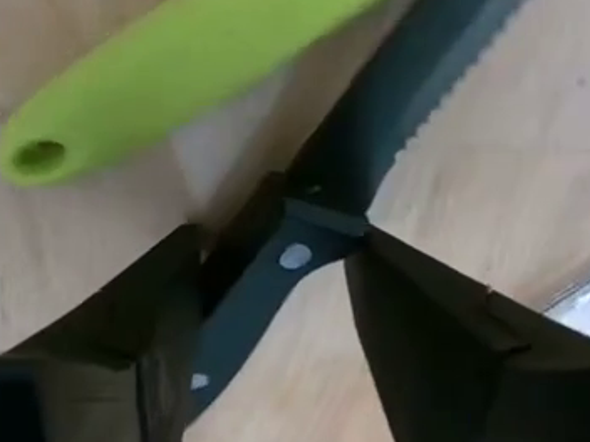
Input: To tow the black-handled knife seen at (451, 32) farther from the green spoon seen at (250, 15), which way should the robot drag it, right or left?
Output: Right.
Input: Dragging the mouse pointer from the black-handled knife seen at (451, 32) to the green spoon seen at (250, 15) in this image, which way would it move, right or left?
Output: Left.
